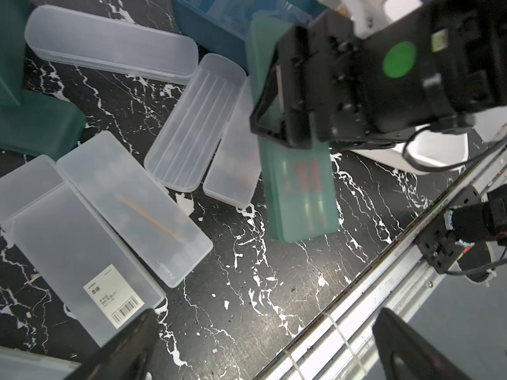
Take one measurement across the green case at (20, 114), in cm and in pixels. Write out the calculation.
Physical size ≈ 7.3 cm
Endpoints: (13, 151), (26, 90)
Size in the image = √((26 - 13)² + (151 - 90)²) = 62 px
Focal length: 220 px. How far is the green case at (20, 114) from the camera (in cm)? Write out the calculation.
Depth = focal length × physical size / size in the image = 220 × 7.3 / 62 = 25.9 cm
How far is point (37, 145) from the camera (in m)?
0.26
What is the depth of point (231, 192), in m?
0.31
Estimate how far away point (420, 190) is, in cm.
43.0
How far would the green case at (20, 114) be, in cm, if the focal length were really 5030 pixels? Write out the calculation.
Depth = focal length × physical size / size in the image = 5030 × 7.3 / 62 = 592.2 cm
